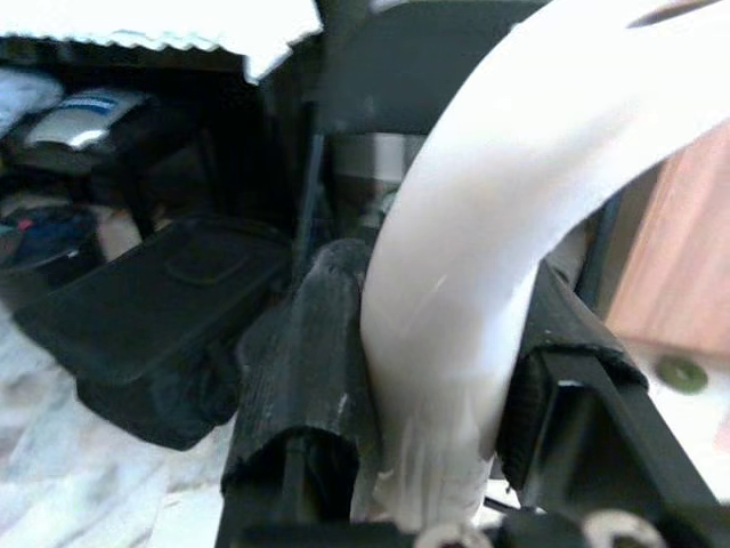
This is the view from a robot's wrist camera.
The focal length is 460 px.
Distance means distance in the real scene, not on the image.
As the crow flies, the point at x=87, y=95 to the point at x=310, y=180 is 755 mm.
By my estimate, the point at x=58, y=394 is 1040 mm from the camera.
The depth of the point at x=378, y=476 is 68 mm.
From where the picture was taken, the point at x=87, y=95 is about 1086 mm away.
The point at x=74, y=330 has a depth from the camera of 861 mm.
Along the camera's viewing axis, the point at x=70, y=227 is 1093 mm out.
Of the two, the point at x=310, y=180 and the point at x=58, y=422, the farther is the point at x=58, y=422.
